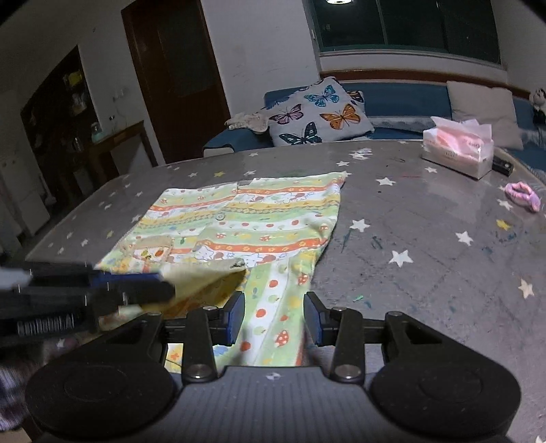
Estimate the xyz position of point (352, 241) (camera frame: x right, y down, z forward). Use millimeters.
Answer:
(85, 5, 262)

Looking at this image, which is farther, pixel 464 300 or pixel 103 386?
pixel 464 300

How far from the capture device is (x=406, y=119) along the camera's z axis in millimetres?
1464

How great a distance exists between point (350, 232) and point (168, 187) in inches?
16.41

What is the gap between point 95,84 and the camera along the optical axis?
1.958m

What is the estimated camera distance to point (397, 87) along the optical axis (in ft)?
4.554

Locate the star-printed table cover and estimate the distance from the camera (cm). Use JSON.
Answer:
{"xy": [426, 238], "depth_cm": 23.8}

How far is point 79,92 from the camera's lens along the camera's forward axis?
214.7 centimetres

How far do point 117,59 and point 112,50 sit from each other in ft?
0.508

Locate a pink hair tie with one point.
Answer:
(522, 194)

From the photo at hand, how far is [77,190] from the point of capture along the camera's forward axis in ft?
10.807

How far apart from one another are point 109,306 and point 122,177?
2.586 feet

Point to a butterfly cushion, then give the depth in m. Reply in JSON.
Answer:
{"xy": [317, 115], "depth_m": 1.391}

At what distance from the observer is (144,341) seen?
0.066 metres

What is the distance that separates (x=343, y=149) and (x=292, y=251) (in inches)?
12.87

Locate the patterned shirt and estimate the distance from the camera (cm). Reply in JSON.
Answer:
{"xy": [259, 224], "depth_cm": 32.6}

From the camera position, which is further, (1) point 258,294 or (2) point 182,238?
(2) point 182,238

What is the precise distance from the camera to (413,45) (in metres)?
1.669

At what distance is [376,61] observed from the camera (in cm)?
172.9

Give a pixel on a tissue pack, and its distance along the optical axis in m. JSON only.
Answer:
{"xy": [457, 150], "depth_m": 0.316}

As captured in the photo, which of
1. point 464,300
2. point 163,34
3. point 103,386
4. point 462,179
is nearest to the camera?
point 103,386

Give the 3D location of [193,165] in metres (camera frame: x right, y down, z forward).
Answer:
(-0.202, -0.180, 0.611)
